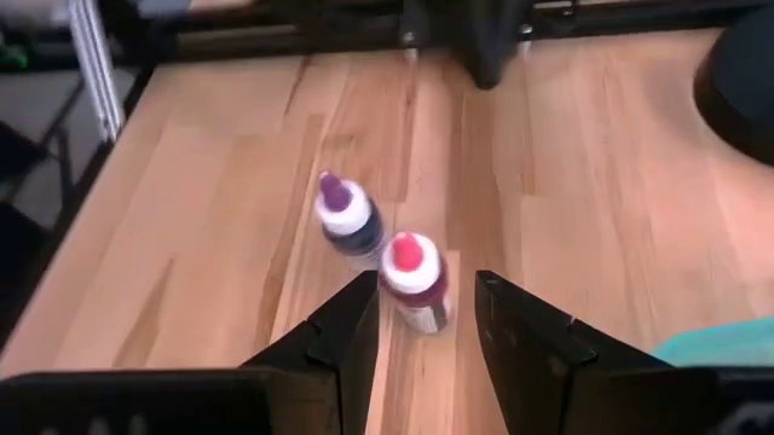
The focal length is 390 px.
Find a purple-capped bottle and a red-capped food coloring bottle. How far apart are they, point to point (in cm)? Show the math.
Purple-capped bottle: pixel (347, 212), depth ≈ 20.8 cm
Red-capped food coloring bottle: pixel (415, 283), depth ≈ 18.8 cm
Offset across the image ≈ 4.9 cm
Depth offset = 20.8 - 18.8 = 2.0 cm
Straight-line distance = √(offset across the image² + depth offset²) = √(4.9² + 2.0²) = 5.3 cm
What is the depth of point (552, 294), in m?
0.262
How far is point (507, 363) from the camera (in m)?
0.081
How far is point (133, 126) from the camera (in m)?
0.408
